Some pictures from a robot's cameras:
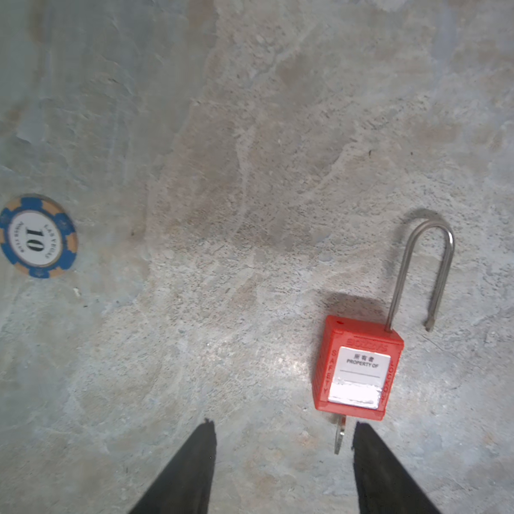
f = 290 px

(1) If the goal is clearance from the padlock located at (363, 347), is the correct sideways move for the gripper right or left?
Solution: left
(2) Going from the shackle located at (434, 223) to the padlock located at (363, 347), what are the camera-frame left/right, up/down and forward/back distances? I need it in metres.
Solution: left: 0.039, down: 0.060, back: 0.004
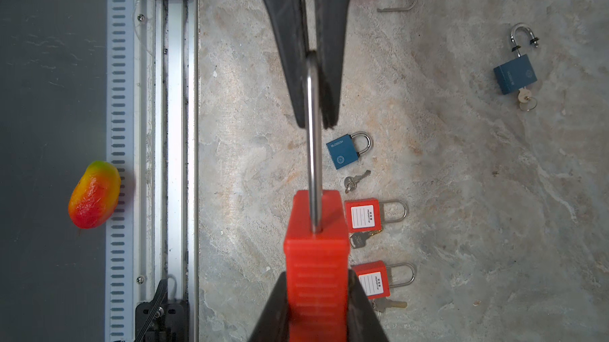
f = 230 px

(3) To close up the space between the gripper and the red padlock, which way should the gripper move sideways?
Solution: right
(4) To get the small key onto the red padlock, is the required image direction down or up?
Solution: down
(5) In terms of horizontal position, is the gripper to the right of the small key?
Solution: no
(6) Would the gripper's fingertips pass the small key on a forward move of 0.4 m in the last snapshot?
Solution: yes
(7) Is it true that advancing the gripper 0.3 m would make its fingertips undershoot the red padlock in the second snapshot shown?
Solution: no
